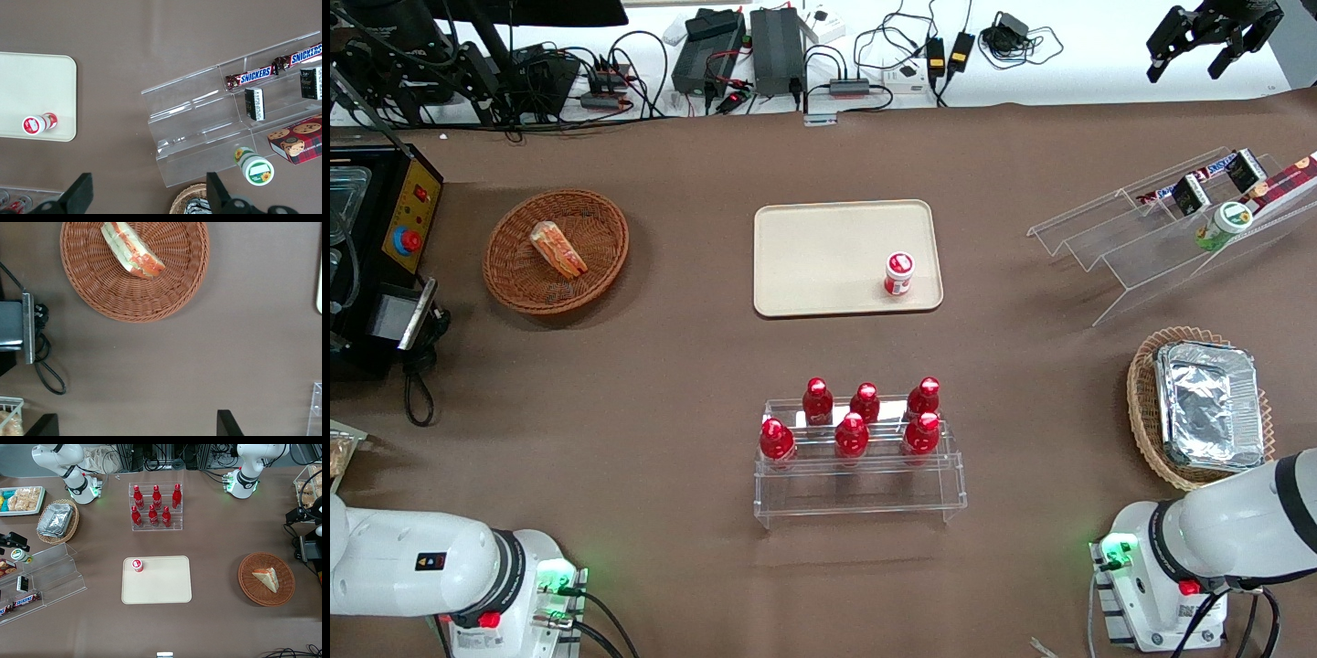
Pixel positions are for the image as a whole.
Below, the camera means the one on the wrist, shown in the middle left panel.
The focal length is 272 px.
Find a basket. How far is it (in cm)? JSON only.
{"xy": [177, 287], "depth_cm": 57.9}
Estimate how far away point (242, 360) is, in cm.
65.0
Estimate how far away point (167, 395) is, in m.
0.676
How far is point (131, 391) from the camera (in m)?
0.673
